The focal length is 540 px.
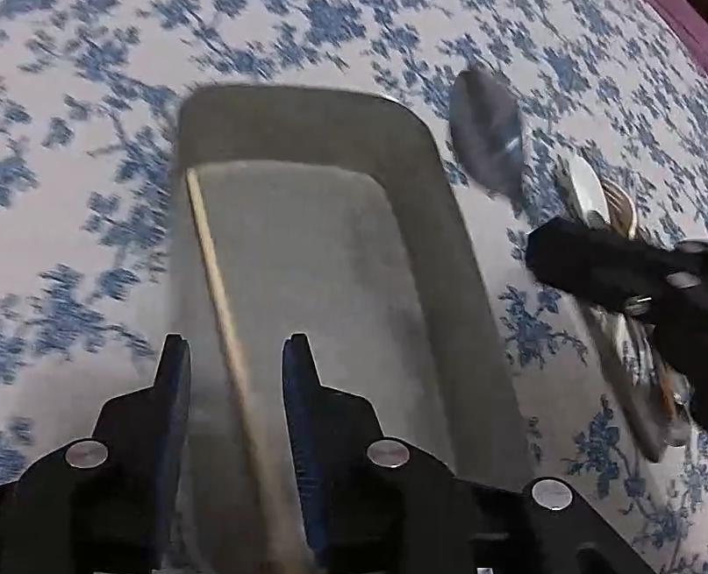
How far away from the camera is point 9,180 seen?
0.225m

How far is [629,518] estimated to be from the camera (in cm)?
24.7

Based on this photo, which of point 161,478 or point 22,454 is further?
point 22,454

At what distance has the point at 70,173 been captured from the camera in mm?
239

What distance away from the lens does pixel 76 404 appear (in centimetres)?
19.1

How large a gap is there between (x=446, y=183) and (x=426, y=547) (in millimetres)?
192

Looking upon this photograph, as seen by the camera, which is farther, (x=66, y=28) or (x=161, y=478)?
(x=66, y=28)

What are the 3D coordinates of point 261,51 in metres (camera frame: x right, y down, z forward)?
(-0.057, -0.155, 0.328)

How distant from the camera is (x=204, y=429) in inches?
7.97

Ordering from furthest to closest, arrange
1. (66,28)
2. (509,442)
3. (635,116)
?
1. (635,116)
2. (66,28)
3. (509,442)

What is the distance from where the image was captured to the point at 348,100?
25.0cm

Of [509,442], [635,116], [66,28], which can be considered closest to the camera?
[509,442]

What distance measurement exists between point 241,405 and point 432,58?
30.1 centimetres

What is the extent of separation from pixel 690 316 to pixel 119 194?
241mm

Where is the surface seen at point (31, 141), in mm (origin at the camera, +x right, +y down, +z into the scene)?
(-169, -75, 240)

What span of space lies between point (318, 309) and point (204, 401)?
68 mm

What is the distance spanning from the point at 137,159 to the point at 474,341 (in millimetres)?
187

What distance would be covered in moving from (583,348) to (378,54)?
0.243 meters

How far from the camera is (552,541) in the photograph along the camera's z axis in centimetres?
7.1

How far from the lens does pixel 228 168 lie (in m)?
0.267

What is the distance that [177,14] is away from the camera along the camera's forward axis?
1.065 feet

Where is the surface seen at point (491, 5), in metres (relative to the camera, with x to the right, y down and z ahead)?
(0.149, -0.268, 0.471)

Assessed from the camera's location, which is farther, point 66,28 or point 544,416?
point 66,28
